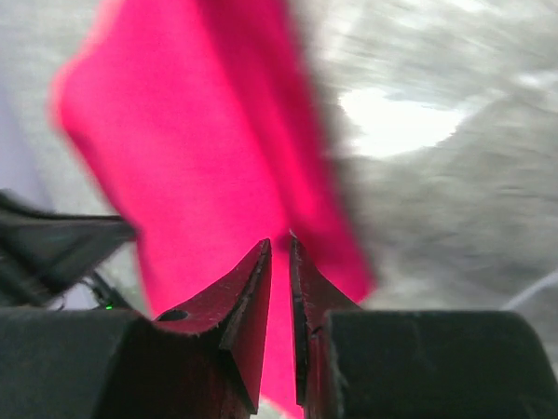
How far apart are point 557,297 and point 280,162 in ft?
0.334

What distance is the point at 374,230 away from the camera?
0.142m

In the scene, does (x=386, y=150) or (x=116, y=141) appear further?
(x=116, y=141)

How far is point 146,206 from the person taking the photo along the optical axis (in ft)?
0.817

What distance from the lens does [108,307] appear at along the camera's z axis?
22.54 inches

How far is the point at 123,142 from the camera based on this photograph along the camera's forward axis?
8.99 inches

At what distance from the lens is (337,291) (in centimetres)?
9.2

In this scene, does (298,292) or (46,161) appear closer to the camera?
(298,292)

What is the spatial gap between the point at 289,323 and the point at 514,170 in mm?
127

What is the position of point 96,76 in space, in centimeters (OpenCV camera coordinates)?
(-10.5, -7.7, 21.3)

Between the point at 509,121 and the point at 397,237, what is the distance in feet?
0.185

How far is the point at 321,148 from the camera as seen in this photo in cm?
14.3

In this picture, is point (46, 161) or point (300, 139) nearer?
point (300, 139)

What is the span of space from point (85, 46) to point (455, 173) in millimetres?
280

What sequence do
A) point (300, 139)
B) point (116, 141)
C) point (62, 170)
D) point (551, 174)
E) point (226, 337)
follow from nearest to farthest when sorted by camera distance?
point (226, 337) < point (551, 174) < point (300, 139) < point (116, 141) < point (62, 170)

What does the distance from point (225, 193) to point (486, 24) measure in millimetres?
128

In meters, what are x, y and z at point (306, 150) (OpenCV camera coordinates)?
(0.011, -0.023, 0.143)

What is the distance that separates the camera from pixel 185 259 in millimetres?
246

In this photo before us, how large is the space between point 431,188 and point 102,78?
7.43 inches

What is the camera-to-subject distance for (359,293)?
0.508ft

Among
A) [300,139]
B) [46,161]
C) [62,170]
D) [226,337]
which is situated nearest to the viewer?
[226,337]

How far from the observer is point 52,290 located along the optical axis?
0.287 m

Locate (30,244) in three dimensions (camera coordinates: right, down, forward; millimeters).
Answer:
(-186, 26, 279)
